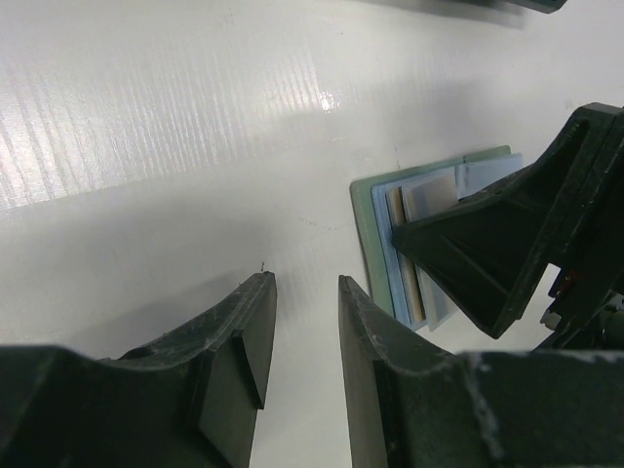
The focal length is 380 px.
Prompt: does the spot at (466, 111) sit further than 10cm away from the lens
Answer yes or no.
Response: Yes

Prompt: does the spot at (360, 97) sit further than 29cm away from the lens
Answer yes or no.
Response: No

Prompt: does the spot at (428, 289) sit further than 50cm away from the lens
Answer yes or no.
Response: No

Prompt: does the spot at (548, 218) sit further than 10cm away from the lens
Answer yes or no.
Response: Yes

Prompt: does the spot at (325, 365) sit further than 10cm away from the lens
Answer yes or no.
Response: Yes

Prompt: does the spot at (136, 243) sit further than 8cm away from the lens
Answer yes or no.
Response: Yes

